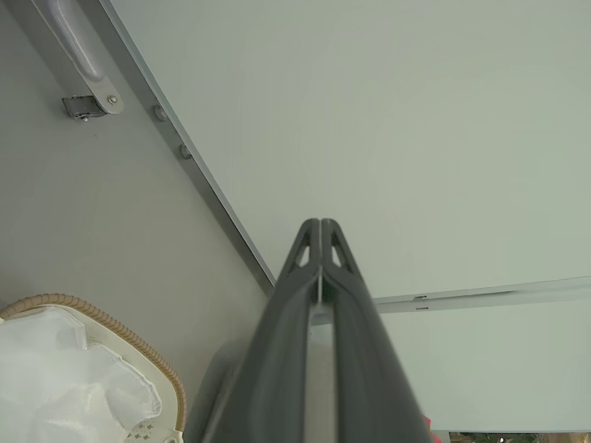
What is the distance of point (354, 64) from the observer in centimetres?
49.6

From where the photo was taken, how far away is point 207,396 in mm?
671

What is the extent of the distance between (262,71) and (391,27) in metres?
0.230

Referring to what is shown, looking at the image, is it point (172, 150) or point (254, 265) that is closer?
point (172, 150)

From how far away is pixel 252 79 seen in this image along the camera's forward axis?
1.800ft

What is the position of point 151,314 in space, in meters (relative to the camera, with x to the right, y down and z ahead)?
(-0.273, 0.176, 0.581)

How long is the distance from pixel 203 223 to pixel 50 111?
376mm

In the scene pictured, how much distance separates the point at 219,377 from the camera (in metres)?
0.717

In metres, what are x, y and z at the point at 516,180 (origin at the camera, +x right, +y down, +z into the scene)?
(0.432, -0.080, 0.551)

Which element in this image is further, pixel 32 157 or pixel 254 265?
pixel 254 265

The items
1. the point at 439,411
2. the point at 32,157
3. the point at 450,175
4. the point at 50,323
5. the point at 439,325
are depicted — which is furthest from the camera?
the point at 439,411

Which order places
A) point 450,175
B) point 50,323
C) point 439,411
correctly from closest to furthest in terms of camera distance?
point 50,323 < point 450,175 < point 439,411

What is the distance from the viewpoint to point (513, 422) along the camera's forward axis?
3.505 feet

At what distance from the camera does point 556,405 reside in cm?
95.2

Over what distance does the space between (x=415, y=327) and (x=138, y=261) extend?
769 millimetres

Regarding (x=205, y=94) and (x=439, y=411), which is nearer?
(x=205, y=94)

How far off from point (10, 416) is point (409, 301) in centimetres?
81.6

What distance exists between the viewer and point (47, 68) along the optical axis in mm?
477

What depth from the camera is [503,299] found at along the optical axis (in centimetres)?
75.1

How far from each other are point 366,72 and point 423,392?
110.8cm

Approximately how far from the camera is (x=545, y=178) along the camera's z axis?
53.3 centimetres

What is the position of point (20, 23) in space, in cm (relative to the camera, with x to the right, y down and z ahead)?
(-43.0, -30.9, 44.5)

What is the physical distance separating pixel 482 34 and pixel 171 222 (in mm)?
676
